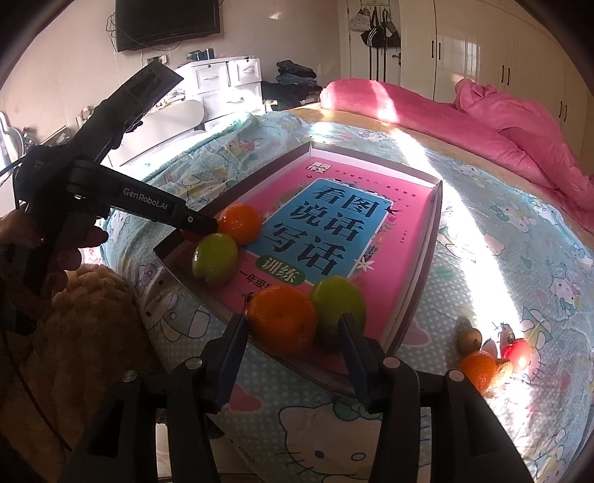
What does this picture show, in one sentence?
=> Black grippers are working around orange and green fruit on a tray with a Chinese book, set on a bed with a cartoon-print sheet.
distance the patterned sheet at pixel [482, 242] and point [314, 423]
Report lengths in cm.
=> 29.3 centimetres
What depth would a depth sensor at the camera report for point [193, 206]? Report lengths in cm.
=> 28.6 centimetres
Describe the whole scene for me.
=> This is a bedroom with a bed covered in a light blue cartoon-print sheet, with a bright pink quilt toward the back. A shallow tray on the bed holds a pink and blue book with Chinese writing, plus some orange and green fruit, and a few more small items lie on the sheet to the right. Black gripper parts are in the foreground, with a wall-mounted screen, white drawers and white cabinets in the background.
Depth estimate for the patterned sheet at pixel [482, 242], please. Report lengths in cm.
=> 22.8 centimetres
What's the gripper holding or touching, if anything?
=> The fingers at the bottom edge are on either side of an orange fruit and a green fruit, but it's not clear whether they're touching them.
